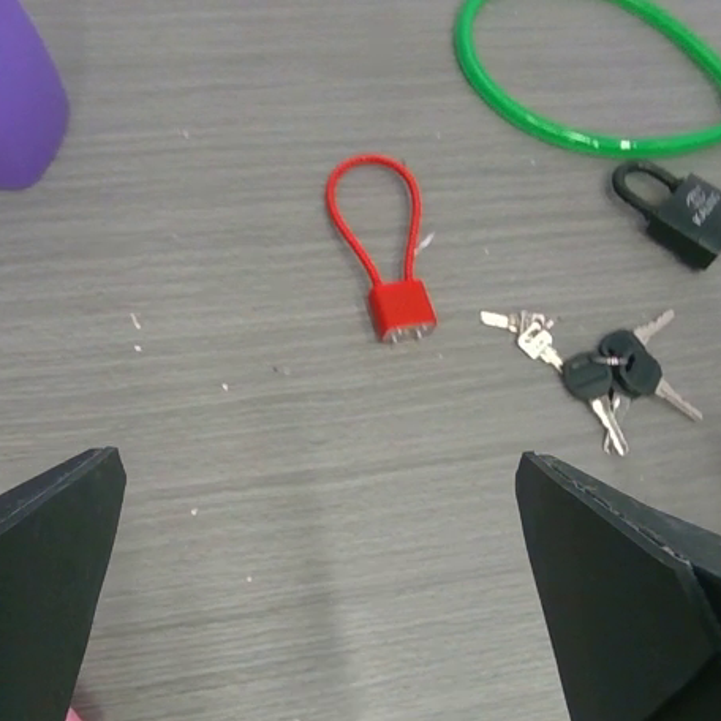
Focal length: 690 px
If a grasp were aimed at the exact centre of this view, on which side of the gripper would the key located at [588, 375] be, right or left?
Right
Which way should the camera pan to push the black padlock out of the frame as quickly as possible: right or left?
Left
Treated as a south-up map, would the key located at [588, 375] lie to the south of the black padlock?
No
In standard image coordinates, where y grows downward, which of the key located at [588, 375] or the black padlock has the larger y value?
The key
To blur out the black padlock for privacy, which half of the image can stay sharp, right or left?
Left
